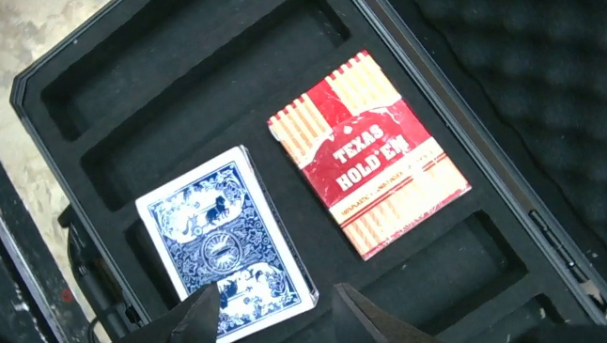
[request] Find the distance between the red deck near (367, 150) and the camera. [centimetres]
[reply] 21.5 centimetres
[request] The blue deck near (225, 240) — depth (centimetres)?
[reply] 21.0 centimetres
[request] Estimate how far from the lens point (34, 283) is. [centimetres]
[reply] 30.1 centimetres
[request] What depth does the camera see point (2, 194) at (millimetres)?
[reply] 310 millimetres
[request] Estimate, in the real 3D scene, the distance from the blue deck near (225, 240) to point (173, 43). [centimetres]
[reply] 13.8 centimetres
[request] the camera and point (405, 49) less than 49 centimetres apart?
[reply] yes
